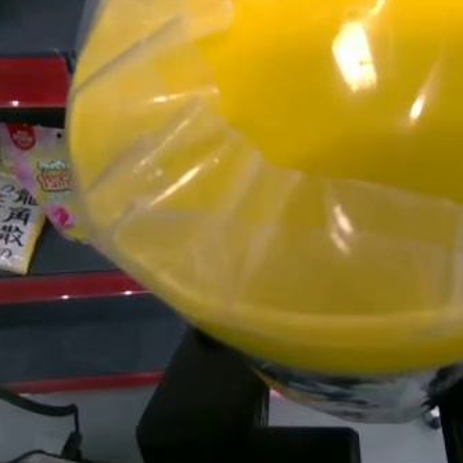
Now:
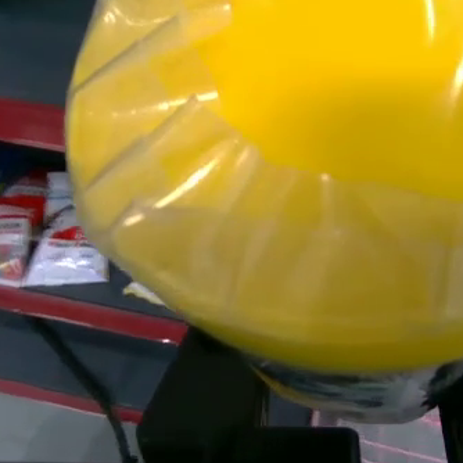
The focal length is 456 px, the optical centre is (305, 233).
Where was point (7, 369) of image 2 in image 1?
out of view
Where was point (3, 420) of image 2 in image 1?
out of view
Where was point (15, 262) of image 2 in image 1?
out of view
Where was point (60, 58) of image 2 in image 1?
out of view
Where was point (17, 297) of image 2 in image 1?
out of view
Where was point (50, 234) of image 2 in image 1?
out of view
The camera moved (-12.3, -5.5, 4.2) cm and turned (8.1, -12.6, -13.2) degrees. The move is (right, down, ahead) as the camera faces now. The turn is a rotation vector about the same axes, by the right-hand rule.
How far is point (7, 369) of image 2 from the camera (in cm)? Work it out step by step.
Same point in image 1: out of view, so can't triangulate
Depth ≈ 111.1 cm
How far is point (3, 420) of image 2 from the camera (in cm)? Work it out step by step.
Same point in image 1: out of view, so can't triangulate
Depth ≈ 113.4 cm
